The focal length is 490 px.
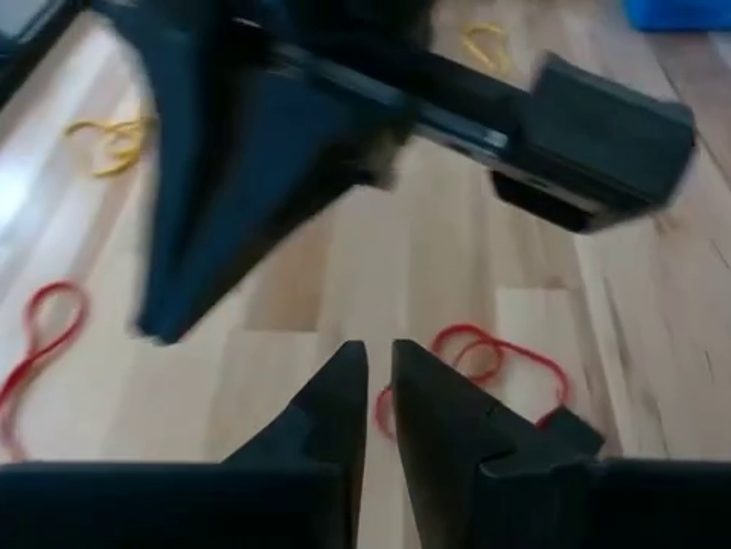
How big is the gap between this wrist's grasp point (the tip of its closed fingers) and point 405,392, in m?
0.021

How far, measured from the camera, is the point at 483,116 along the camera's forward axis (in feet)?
0.335

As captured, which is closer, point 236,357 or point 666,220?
point 236,357

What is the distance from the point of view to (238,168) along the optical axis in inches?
4.49

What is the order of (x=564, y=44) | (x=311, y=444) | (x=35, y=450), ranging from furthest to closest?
(x=564, y=44) > (x=35, y=450) > (x=311, y=444)

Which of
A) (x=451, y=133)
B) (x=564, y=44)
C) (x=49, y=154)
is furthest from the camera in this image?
(x=564, y=44)

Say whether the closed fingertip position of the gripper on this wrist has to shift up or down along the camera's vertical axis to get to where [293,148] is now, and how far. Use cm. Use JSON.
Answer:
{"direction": "up", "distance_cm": 4.8}

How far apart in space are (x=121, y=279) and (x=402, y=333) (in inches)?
6.22

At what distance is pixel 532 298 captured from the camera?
0.250 meters

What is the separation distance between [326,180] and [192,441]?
0.141 m

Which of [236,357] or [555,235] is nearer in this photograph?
[236,357]

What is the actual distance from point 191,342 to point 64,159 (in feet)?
0.622

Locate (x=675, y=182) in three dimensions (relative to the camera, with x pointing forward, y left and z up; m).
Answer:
(0.097, -0.059, 0.018)

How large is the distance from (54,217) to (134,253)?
69mm

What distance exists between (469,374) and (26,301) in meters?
0.238

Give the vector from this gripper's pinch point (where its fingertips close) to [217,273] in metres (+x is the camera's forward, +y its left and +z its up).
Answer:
(0.012, 0.041, 0.020)

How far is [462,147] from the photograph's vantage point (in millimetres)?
109

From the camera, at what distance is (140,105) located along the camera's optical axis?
36.3 cm

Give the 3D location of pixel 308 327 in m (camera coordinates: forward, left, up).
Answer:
(0.244, 0.029, -0.026)

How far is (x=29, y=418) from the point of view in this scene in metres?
0.220

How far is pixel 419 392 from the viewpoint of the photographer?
81 millimetres

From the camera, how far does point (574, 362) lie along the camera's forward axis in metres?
0.228

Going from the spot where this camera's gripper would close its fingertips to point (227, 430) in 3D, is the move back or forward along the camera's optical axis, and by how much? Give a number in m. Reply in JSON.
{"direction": "forward", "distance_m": 0.105}

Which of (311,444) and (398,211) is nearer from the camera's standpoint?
(311,444)

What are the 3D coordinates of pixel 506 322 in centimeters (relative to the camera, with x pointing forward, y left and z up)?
(24.2, -6.8, -2.3)

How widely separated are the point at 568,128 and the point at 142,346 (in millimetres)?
218

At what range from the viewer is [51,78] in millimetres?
394
